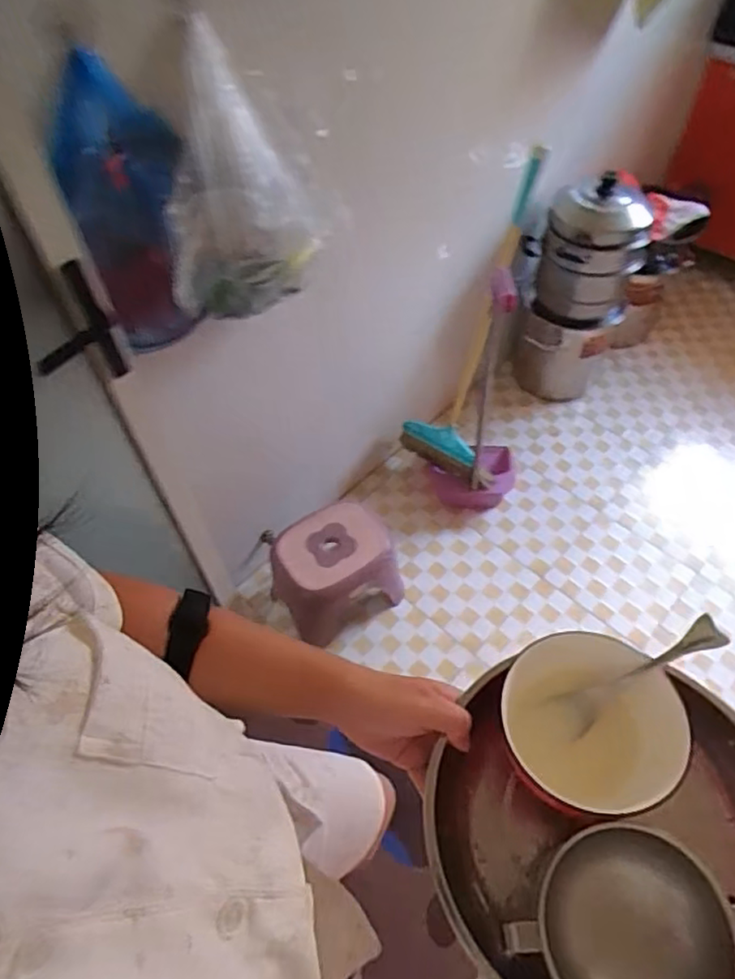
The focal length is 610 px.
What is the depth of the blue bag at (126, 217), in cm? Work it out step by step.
Opposite edges: (70, 48), (193, 328)
Physical size ≈ 43.8 cm
Size in pixels = sqrt((193 - 70)^2 + (328 - 48)^2) = 306 px
Depth = focal length * physical size / size in pixels = 610 * 43.8 / 306 = 87.3 cm
